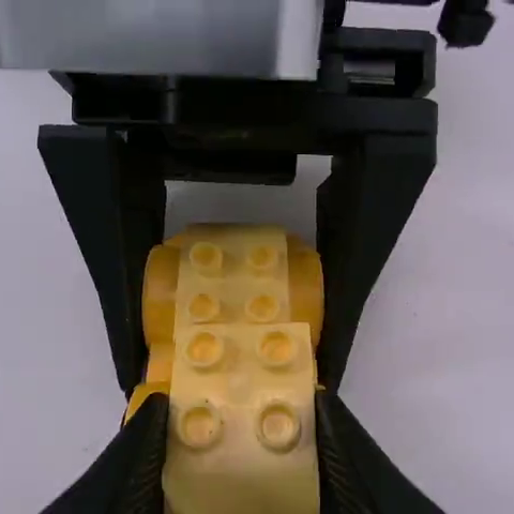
Distance between end-effector fingertips and the pale yellow four-stud block at pixel (241, 483)? Around 1.5 centimeters.
